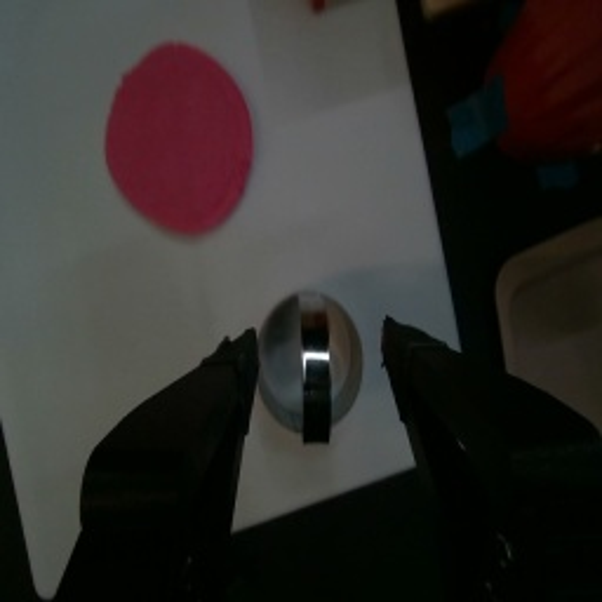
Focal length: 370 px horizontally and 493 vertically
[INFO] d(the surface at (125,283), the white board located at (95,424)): 2.7 in.
